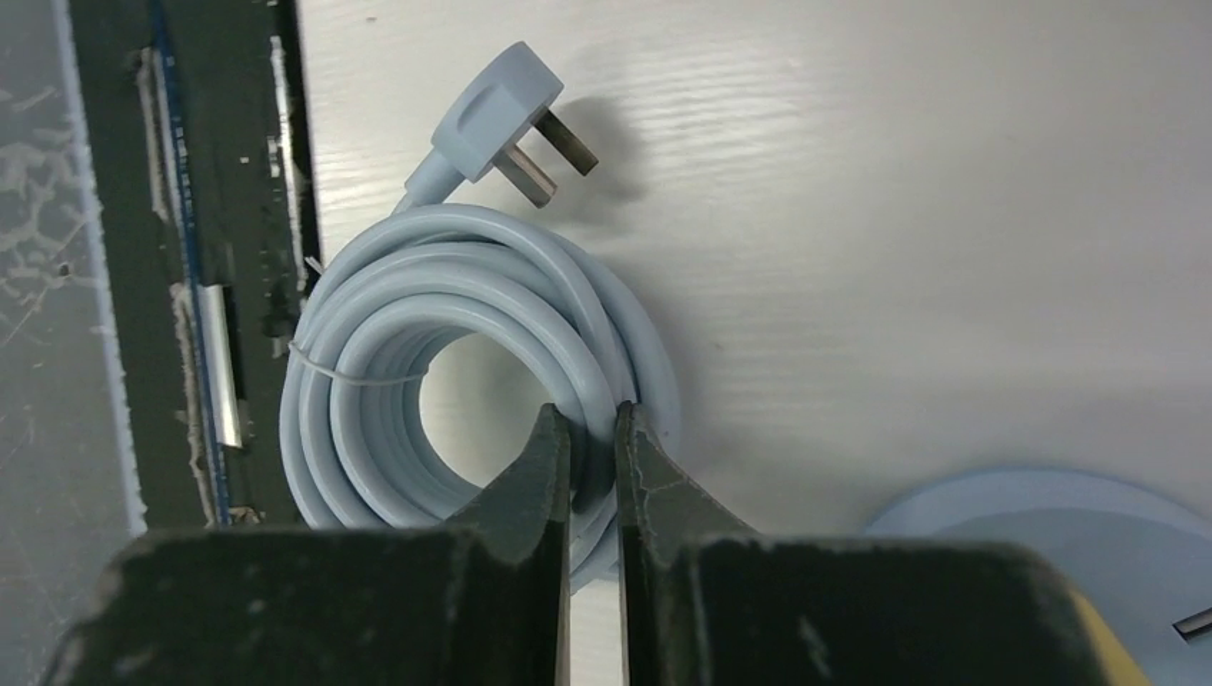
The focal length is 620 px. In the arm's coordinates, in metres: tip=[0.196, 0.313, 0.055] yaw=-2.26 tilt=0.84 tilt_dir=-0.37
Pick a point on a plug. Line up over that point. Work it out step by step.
Plug: at (506, 99)
Going straight down, the gripper lands at: (649, 384)
Gap right in the image ≈ -0.027 m
Gap up in the image ≈ 0.078 m
Image right, in the arm's axes = (cos(yaw), sin(yaw)) = (cos(-2.26), sin(-2.26)) = (-0.636, -0.772)
Image up, in the arm's axes = (-sin(yaw), cos(yaw)) = (0.772, -0.636)
Move = gap right × image right + gap up × image up = -0.027 × (-0.636, -0.772) + 0.078 × (0.772, -0.636) = (0.077, -0.029) m
Target = tip + move = (0.196, 0.313) + (0.077, -0.029) = (0.273, 0.284) m
Distance to move = √(0.077² + (-0.029)²) = 0.082 m
Lined up to begin with (within 0.02 m)? 0.082 ≥ 0.02, so no
